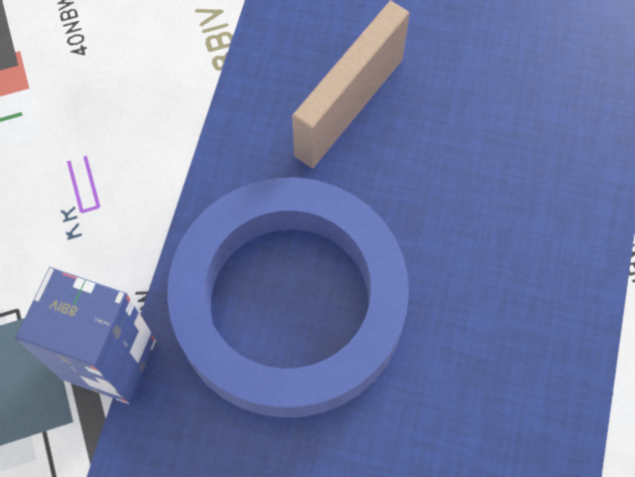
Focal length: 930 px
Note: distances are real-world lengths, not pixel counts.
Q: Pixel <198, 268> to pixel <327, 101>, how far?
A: 99mm
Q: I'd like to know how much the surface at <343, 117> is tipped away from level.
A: 90 deg
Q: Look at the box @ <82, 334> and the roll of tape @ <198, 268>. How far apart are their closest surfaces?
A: 11mm
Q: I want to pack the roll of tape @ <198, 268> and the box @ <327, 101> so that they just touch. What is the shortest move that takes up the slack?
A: 17mm
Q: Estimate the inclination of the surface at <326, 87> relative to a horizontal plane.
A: 0 deg
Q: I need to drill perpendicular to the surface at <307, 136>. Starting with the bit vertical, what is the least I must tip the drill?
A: 90 deg
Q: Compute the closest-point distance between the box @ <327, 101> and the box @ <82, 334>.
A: 116mm
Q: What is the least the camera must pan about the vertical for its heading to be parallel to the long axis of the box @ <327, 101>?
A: 37 deg
